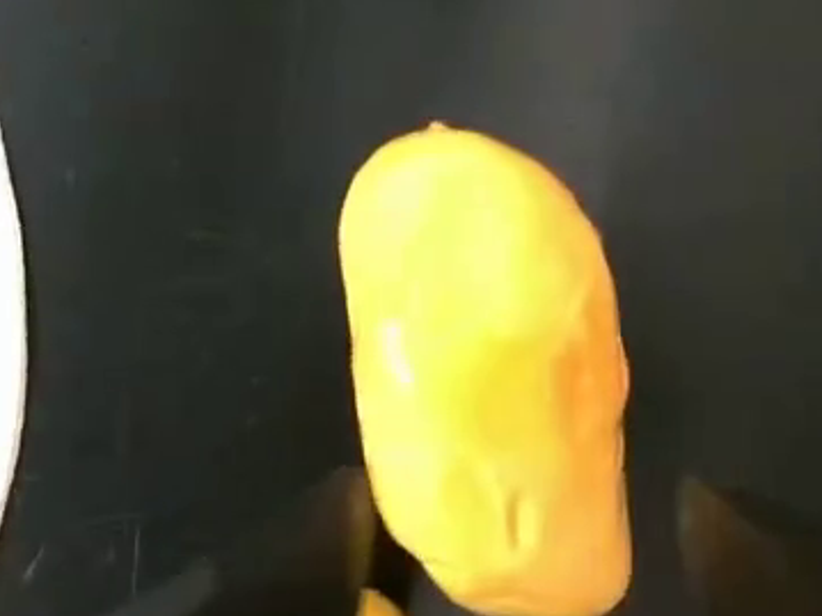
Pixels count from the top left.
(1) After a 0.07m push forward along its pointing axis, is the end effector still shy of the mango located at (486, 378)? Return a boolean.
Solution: False
